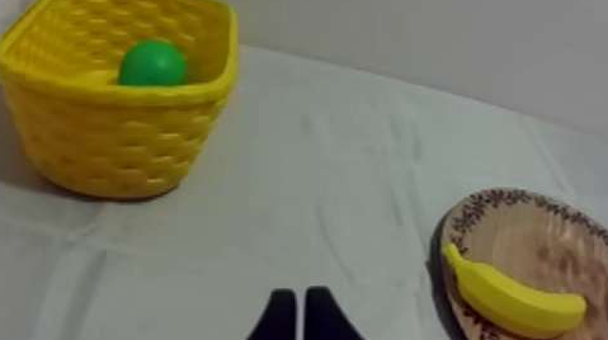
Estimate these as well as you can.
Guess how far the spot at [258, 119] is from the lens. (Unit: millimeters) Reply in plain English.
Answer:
The camera sees the spot at [258, 119] at a depth of 515 mm.
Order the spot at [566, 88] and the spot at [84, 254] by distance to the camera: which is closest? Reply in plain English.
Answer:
Measured from the camera, the closer of the spot at [566, 88] and the spot at [84, 254] is the spot at [84, 254].
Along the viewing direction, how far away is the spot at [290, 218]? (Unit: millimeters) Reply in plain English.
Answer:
The depth at the spot at [290, 218] is 403 mm.
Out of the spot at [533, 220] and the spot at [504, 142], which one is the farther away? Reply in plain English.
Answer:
Looking at the spot at [533, 220] and the spot at [504, 142], the one further back is the spot at [504, 142].
